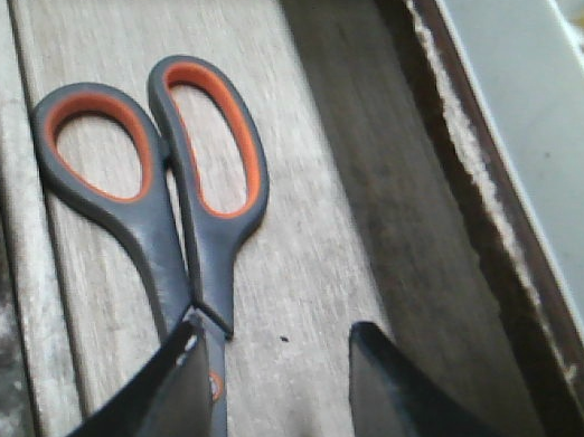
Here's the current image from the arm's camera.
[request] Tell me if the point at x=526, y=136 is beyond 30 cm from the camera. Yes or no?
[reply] No
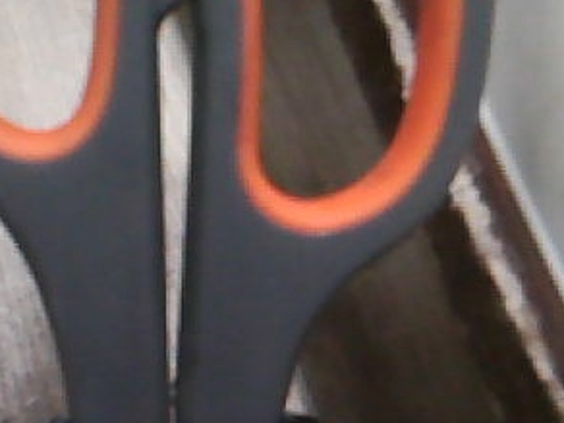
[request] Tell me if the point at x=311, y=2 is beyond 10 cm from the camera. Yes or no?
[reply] Yes
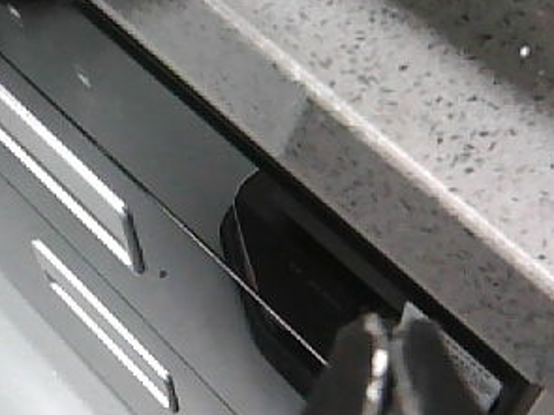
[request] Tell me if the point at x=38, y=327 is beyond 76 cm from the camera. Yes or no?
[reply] Yes
